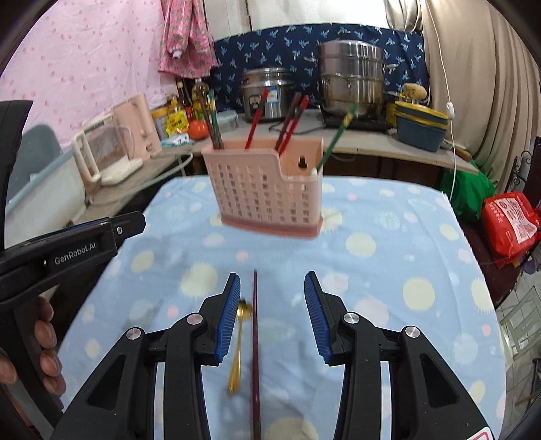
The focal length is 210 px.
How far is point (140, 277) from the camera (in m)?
0.31
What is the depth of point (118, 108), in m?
0.48
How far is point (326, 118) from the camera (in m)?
0.72
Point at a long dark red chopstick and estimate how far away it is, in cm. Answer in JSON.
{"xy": [265, 92], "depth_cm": 28.4}
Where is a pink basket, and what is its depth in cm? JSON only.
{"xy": [267, 193], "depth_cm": 31.3}
